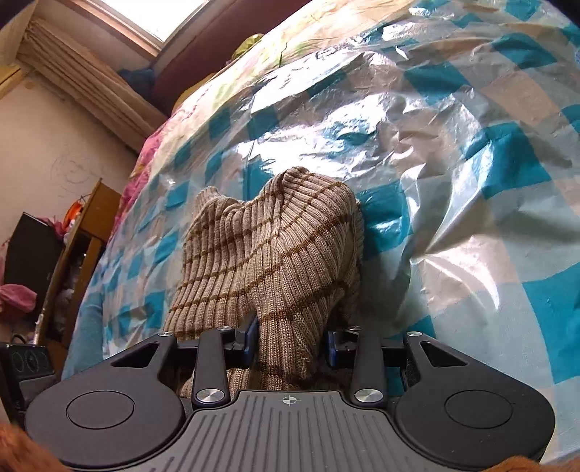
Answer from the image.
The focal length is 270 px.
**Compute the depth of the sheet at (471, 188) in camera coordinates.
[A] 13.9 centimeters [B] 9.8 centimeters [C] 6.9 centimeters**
[A]

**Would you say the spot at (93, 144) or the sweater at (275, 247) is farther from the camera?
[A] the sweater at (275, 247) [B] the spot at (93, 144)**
[B]

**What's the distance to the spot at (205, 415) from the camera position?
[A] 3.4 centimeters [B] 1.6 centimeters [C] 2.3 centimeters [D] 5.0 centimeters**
[D]

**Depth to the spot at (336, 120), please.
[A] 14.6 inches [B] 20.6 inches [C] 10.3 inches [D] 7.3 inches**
[C]

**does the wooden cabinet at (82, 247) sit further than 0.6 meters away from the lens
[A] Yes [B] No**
[A]

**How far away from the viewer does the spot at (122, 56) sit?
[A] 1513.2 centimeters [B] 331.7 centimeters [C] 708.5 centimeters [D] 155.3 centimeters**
[D]

